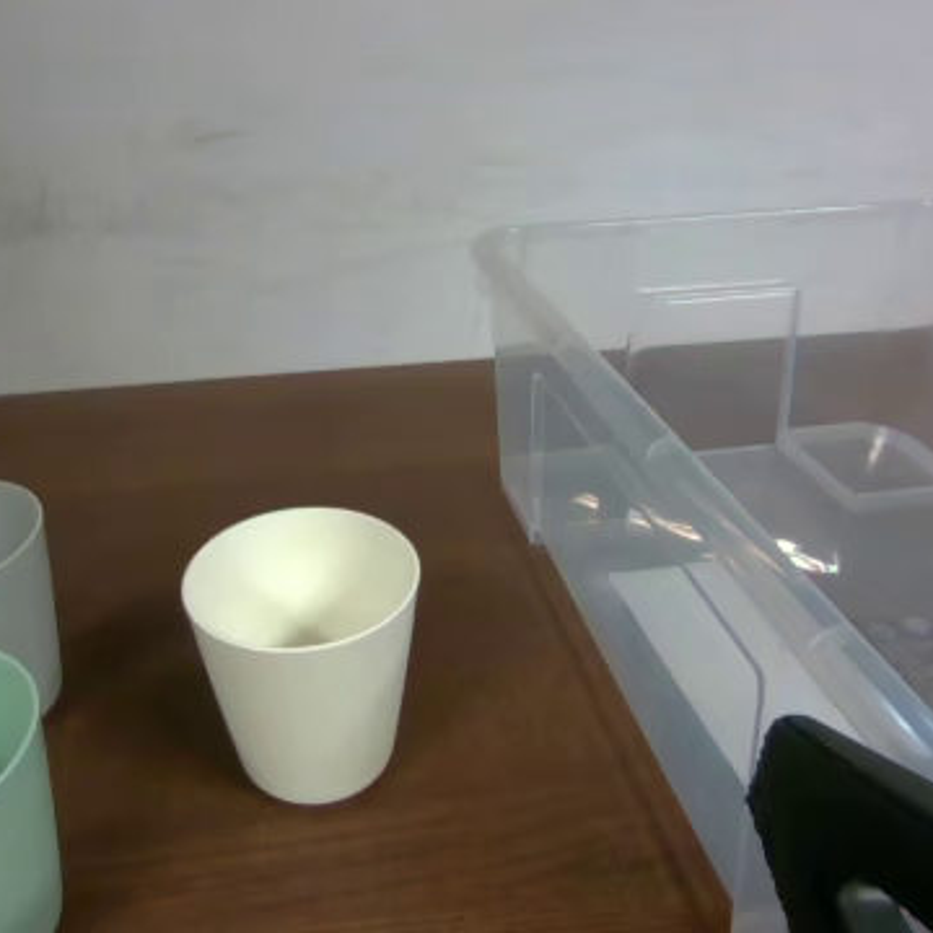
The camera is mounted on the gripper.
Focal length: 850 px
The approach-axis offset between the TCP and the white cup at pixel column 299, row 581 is 19 centimeters.
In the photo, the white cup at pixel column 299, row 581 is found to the left of the gripper.
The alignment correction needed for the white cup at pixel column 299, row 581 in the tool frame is 2 centimeters left and 10 centimeters down.
